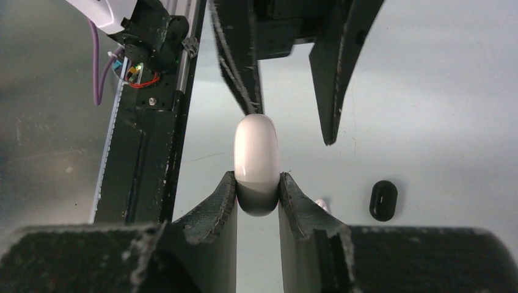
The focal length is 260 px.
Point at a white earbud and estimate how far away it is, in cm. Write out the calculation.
Pixel: (256, 148)
Edge pixels: (254, 114), (259, 215)
Span in pixels = sqrt((259 - 254)**2 + (215 - 114)**2) = 101 px
Real span ~ 5.1 cm
Distance from the camera = focal length * real span / span in pixels = 260 * 5.1 / 101 = 13.1 cm
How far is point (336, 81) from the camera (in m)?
0.173
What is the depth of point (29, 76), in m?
0.530
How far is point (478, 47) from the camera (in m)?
0.484
